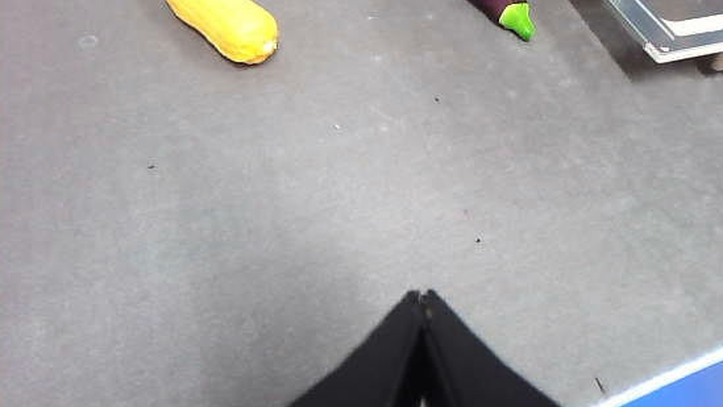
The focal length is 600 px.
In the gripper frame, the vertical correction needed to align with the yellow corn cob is 3.3 centimeters up.
